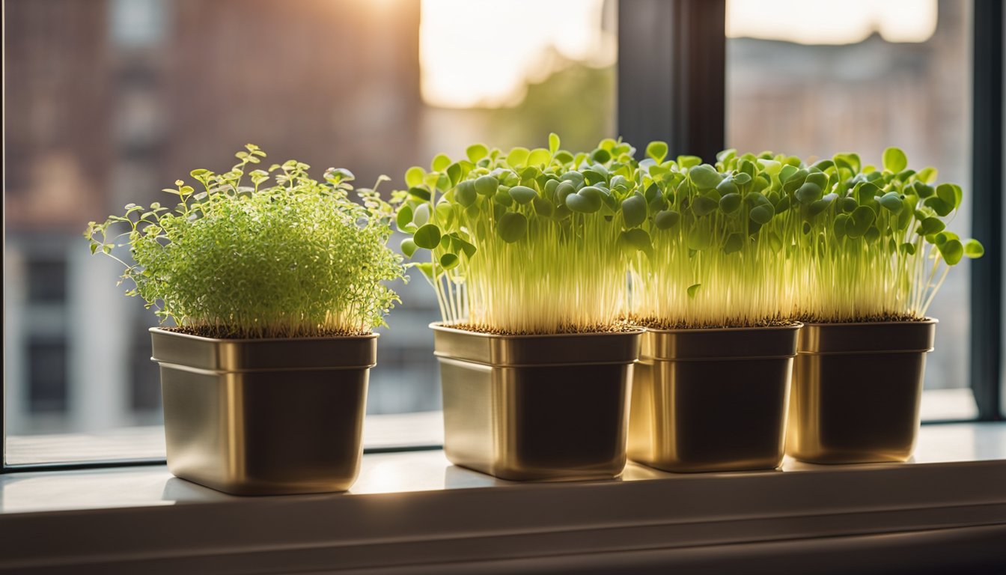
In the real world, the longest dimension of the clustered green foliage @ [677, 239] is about 313 mm.
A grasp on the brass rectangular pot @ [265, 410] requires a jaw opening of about 96 mm.
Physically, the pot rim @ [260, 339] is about 113 mm in length.
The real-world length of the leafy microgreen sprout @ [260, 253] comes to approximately 154 mm.
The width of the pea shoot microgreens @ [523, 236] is 118 mm.
